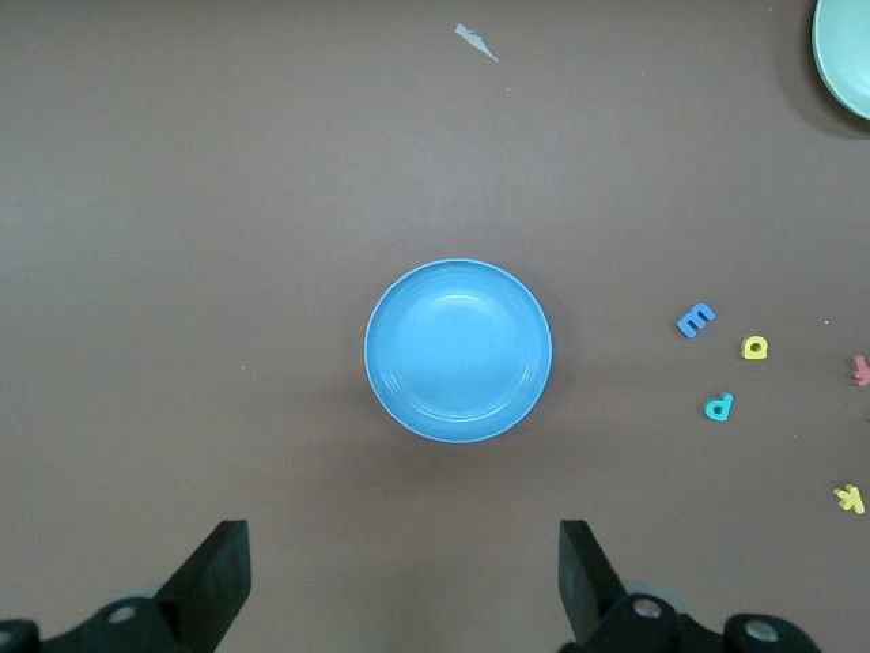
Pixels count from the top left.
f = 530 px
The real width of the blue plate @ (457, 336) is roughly 19.6 cm.
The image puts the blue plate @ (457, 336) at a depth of 57.0 cm.
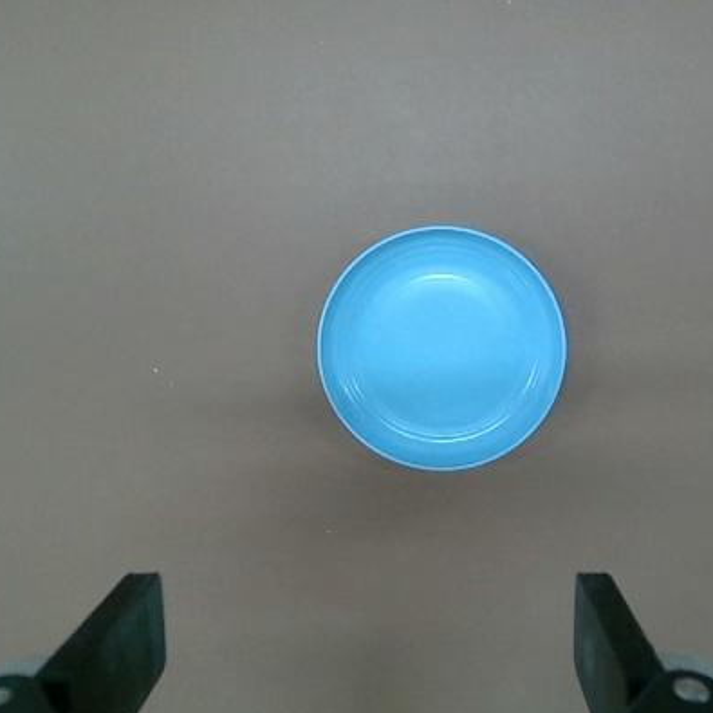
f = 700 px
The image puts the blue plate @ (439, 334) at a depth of 57.1 cm.
